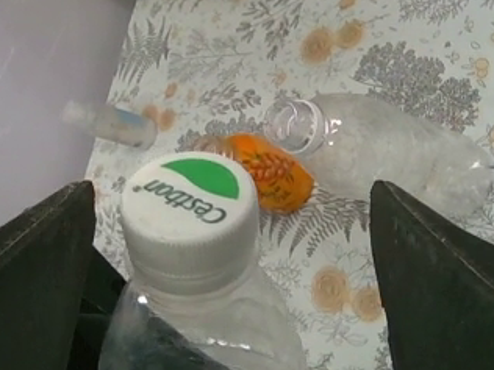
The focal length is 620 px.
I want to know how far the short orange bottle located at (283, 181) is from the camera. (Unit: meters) 0.548 m or so.
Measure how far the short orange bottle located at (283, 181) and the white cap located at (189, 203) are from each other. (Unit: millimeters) roughly 405 mm
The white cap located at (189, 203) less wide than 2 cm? no
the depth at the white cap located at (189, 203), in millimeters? The white cap located at (189, 203) sits about 148 mm away.
